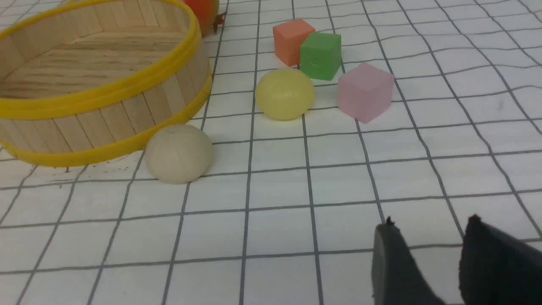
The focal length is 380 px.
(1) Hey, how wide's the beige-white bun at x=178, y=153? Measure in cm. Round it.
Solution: 5 centimetres.
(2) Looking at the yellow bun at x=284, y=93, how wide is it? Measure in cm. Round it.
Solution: 6 centimetres.
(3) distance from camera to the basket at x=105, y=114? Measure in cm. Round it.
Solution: 32 centimetres.
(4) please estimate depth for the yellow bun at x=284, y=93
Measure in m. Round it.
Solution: 0.35 metres.
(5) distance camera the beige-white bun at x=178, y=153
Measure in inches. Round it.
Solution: 12 inches.
